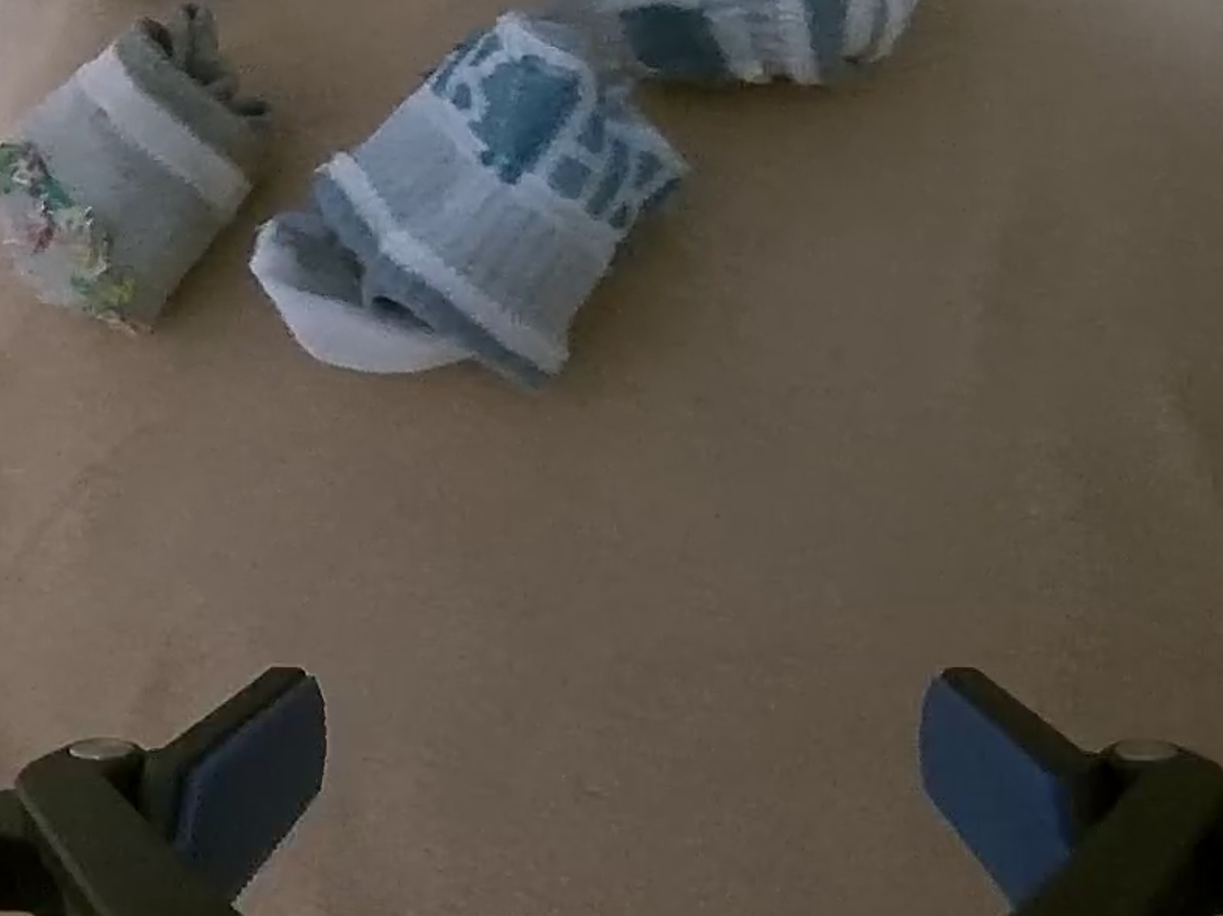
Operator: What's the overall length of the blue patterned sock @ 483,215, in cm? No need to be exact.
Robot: Approx. 7 centimetres
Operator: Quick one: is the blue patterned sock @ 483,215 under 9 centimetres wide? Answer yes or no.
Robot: Yes
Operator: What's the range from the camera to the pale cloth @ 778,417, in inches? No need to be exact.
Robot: Approx. 9 inches
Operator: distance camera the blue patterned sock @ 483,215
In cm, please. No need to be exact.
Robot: Approx. 19 centimetres
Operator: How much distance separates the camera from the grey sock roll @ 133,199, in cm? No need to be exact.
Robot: Approx. 22 centimetres
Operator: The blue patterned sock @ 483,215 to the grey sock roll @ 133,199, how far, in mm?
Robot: Approx. 79 millimetres
